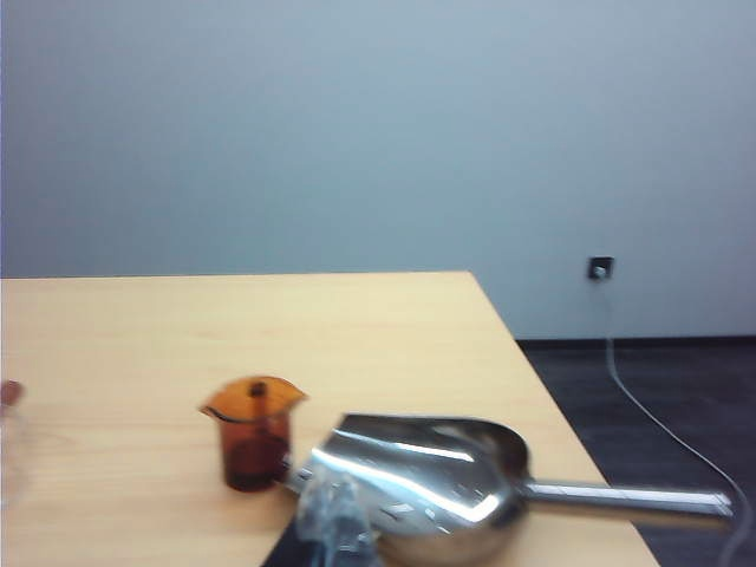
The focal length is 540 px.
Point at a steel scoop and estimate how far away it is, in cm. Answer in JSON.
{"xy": [444, 483], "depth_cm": 35.3}
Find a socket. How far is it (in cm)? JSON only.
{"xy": [599, 265], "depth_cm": 205.0}
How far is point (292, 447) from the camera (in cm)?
42.5
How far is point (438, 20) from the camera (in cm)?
165.9
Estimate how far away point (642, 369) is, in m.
2.074
